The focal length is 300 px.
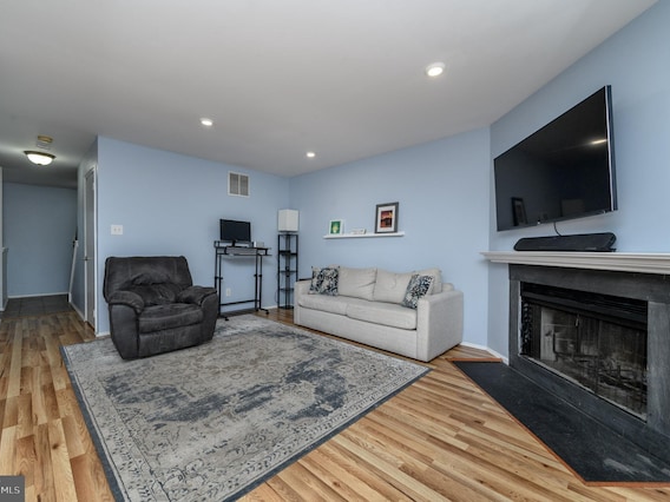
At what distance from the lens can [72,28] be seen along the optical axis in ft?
5.78

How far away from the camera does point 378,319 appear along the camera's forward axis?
3273 mm

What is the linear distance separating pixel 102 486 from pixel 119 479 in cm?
7

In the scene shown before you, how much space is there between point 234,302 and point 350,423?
350 cm

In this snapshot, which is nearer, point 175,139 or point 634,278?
point 634,278

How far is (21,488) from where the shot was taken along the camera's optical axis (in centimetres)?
124

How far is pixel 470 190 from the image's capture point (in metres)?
3.49

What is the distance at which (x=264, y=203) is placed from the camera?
534 cm

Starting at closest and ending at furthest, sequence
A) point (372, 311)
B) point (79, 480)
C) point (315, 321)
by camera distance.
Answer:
point (79, 480), point (372, 311), point (315, 321)

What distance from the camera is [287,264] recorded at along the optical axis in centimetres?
567

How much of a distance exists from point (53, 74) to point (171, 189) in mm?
1977

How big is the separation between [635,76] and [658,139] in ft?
1.46

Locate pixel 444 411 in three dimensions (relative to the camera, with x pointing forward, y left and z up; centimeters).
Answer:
(205, -72, -108)

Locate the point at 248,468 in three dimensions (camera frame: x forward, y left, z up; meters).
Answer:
(1.44, 0.43, -1.06)

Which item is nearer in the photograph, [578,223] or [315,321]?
[578,223]

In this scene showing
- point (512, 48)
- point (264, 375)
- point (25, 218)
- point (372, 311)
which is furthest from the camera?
point (25, 218)

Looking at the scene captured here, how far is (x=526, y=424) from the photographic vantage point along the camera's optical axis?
1.94 metres

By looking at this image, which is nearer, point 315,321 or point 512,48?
point 512,48

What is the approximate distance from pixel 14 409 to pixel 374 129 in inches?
150

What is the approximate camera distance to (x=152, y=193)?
3946mm

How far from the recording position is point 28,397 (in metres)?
2.00

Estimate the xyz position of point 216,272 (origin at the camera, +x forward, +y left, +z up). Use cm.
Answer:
(466, 189, -35)

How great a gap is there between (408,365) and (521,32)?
263cm
